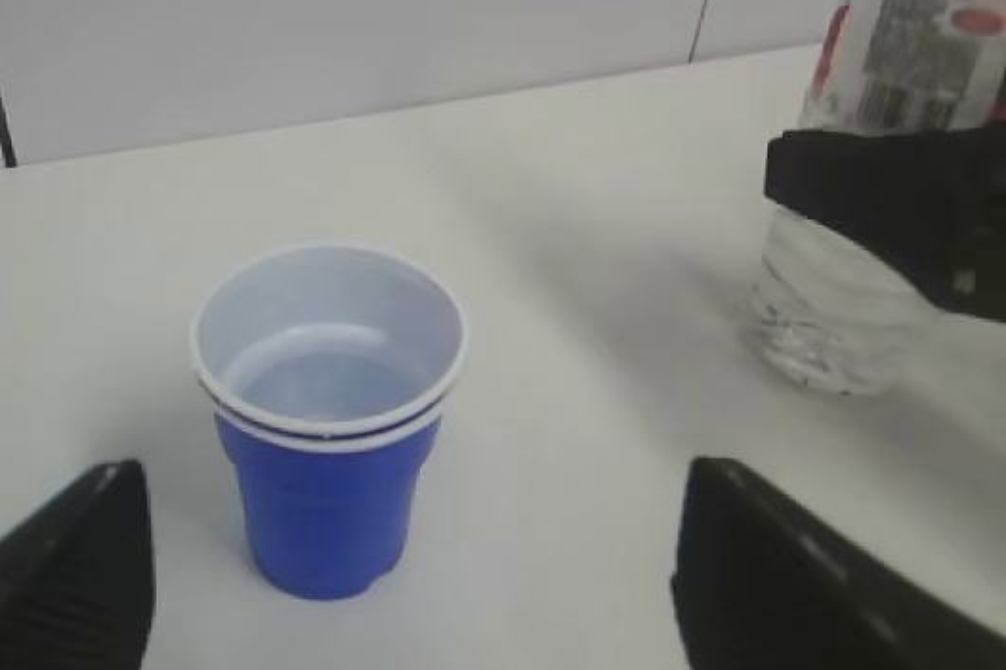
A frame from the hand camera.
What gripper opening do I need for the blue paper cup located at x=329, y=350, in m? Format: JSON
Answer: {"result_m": 0.062}
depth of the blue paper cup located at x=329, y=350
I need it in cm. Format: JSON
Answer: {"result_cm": 27.9}
